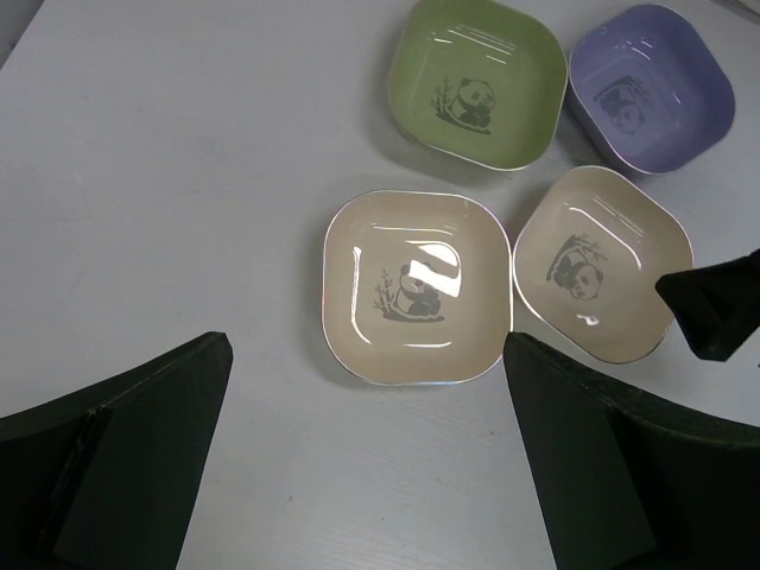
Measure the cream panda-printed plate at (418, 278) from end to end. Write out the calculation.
True size ≈ 15.0 cm
Endpoints: (416, 192), (416, 384)
Size in pixels = 384 - 192 = 192 px
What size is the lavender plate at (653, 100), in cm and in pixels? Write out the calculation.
True size ≈ 14.1 cm
Endpoints: (602, 25), (693, 157)
Size in pixels = √((693 - 602)² + (157 - 25)²) = 160 px
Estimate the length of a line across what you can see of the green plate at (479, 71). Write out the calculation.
True size ≈ 14.2 cm
Endpoints: (398, 50), (560, 109)
Size in pixels = √((560 - 398)² + (109 - 50)²) = 172 px
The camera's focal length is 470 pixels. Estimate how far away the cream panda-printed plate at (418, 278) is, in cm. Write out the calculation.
Depth = focal length × true size / size in pixels = 470 × 15.0 / 192 = 36.7 cm
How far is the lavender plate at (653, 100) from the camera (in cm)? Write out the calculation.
Depth = focal length × true size / size in pixels = 470 × 14.1 / 160 = 41.4 cm
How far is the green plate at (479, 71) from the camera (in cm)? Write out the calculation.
Depth = focal length × true size / size in pixels = 470 × 14.2 / 172 = 38.8 cm
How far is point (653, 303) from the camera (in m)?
0.394
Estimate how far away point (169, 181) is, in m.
0.355
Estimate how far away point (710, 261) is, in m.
0.422
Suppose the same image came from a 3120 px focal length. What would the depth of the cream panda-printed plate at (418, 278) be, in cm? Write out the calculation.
Depth = focal length × true size / size in pixels = 3120 × 15.0 / 192 = 243.8 cm
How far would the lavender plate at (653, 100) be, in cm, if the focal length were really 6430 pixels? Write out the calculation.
Depth = focal length × true size / size in pixels = 6430 × 14.1 / 160 = 566.6 cm
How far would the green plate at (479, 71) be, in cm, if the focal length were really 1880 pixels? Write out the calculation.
Depth = focal length × true size / size in pixels = 1880 × 14.2 / 172 = 155.2 cm
